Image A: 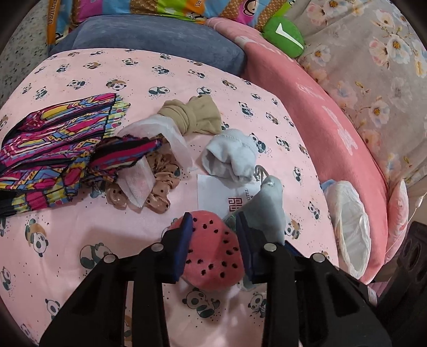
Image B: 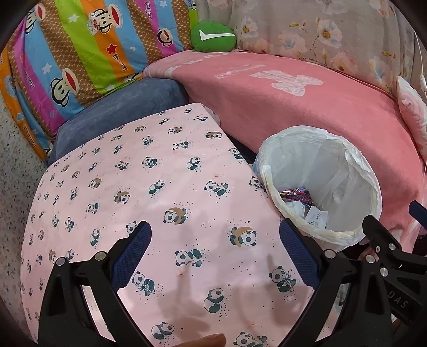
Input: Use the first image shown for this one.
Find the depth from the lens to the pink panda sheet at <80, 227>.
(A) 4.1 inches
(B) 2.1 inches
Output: A
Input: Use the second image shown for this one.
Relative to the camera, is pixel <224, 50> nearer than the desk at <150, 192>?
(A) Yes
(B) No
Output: B
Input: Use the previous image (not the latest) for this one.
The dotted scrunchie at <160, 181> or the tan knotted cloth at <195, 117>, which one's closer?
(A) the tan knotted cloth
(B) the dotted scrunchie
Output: B
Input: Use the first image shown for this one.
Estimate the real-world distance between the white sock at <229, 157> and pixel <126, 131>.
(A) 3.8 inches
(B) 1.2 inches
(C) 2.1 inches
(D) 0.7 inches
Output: A
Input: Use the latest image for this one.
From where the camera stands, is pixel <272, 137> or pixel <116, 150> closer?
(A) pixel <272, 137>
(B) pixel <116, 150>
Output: A
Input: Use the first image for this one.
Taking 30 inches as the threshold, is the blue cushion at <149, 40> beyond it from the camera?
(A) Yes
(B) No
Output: B
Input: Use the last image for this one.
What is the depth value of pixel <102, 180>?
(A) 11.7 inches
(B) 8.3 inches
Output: A
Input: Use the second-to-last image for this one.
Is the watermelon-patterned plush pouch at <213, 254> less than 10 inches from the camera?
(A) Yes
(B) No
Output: A
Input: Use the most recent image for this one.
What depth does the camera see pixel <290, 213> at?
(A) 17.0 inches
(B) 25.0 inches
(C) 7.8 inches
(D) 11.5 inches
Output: C
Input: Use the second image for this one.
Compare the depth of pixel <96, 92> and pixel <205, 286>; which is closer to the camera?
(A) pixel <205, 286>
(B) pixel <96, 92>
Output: A
